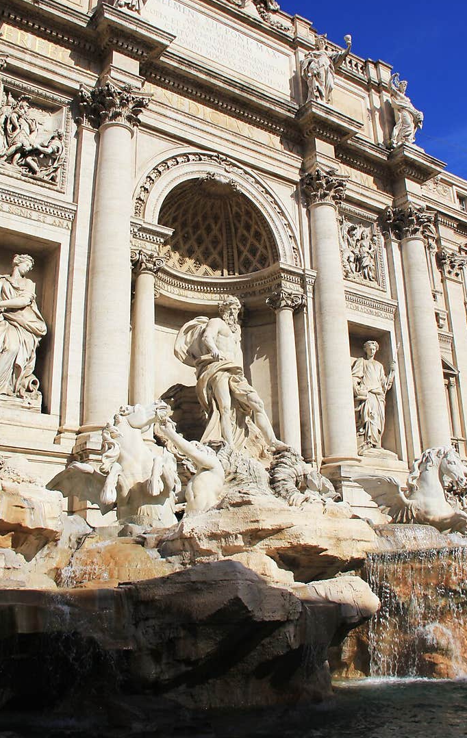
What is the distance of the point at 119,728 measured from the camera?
6442mm

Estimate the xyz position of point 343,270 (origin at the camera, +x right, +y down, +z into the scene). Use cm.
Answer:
(301, -271, 2057)

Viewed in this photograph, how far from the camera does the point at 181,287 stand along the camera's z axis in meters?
19.4

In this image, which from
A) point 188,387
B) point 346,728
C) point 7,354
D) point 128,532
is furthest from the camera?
point 188,387

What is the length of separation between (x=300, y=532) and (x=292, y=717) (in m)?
2.89

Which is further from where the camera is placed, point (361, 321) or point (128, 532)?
point (361, 321)

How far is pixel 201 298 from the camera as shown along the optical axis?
64.3ft

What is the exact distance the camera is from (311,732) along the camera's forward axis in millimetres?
6435

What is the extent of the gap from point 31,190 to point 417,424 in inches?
452

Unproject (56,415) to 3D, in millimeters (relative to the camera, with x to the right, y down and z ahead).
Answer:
(-3378, 876, 14603)

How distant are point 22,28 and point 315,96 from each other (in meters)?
7.99

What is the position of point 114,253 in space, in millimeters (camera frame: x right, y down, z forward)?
(-2450, -2367, 15478)

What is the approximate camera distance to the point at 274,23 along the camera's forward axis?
21334mm

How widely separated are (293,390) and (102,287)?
18.5 feet

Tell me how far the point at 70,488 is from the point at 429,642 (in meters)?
6.04

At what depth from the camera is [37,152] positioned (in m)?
15.9

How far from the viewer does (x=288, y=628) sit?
7.23m

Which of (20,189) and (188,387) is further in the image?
(188,387)

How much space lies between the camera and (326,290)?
1907 cm

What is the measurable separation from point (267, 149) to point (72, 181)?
5950 mm

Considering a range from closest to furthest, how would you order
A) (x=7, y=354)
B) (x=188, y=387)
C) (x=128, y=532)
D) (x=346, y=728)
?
(x=346, y=728)
(x=128, y=532)
(x=7, y=354)
(x=188, y=387)

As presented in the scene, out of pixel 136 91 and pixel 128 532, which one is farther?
pixel 136 91

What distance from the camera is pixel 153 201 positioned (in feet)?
56.4
